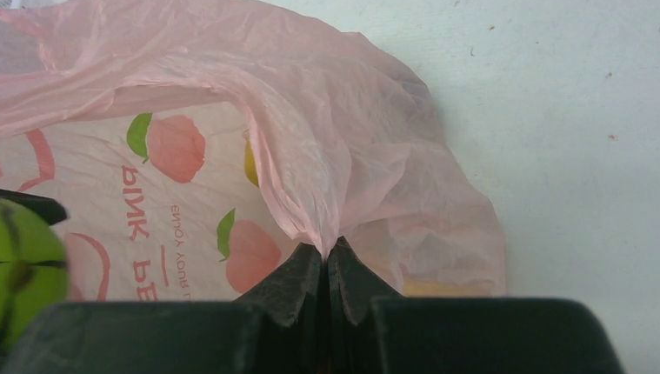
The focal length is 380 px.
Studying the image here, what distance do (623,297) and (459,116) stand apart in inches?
7.51

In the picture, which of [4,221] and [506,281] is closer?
[4,221]

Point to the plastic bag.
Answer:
(330,138)

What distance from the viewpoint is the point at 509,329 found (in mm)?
31

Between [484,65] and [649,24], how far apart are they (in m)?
0.126

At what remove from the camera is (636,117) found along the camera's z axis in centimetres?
29.3

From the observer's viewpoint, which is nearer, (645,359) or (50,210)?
(50,210)

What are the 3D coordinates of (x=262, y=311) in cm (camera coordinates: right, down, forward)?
(-0.6, 1.1, 3.5)

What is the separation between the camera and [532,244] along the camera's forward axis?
30.2 centimetres

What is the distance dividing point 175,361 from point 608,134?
14.19 inches

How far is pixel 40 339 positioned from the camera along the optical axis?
0.030m

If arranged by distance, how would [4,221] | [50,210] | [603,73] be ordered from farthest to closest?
1. [603,73]
2. [50,210]
3. [4,221]

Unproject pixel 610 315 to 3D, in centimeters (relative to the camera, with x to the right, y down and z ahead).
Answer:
(20.6, 9.5, 27.3)

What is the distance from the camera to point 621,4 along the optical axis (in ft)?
1.029

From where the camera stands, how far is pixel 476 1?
36.3cm

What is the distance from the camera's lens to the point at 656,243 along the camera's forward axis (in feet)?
0.892

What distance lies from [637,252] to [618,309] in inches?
1.74

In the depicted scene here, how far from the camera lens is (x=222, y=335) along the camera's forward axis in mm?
31
